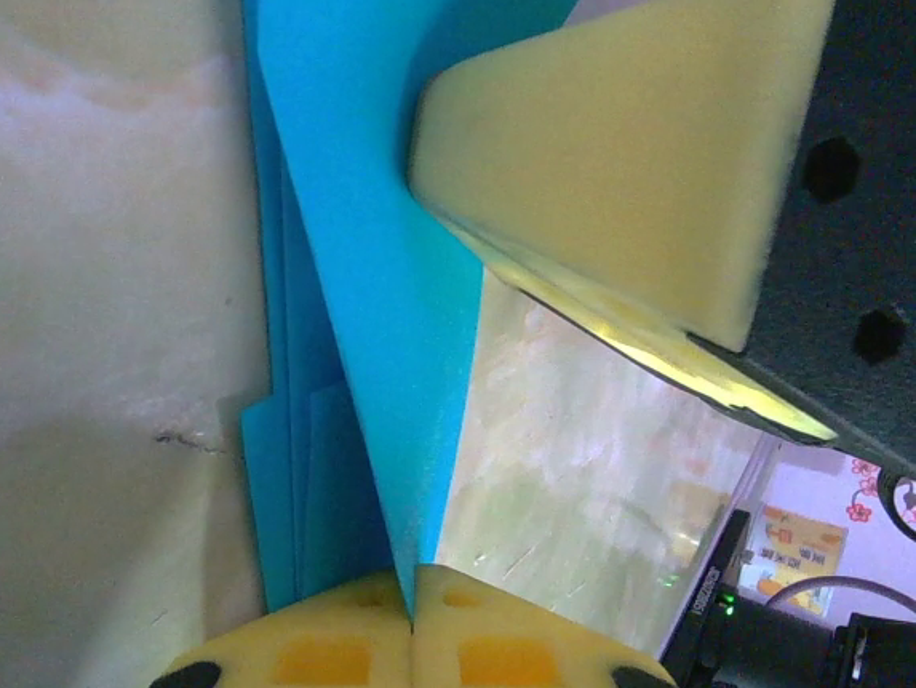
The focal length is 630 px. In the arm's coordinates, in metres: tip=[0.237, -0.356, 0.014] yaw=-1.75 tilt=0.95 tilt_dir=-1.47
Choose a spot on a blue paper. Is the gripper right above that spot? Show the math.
Blue paper: at (349, 52)
Where the gripper would land: (411, 560)
Offset right in the picture ≈ -0.013 m
Offset up in the picture ≈ 0.069 m
Picture right, in the arm's axes = (cos(yaw), sin(yaw)) = (cos(-1.75), sin(-1.75)) = (-0.178, -0.984)
Picture up, in the arm's axes = (-sin(yaw), cos(yaw)) = (0.984, -0.178)
Move = offset right * picture right + offset up * picture up = -0.013 * (-0.178, -0.984) + 0.069 * (0.984, -0.178) = (0.070, 0.001) m
New position = tip + move = (0.237, -0.356) + (0.070, 0.001) = (0.307, -0.355) m
Length of the move = sqrt(0.070^2 + 0.001^2) = 0.070 m
Lined up (within 0.02 m)? 0.070 >= 0.02, so no
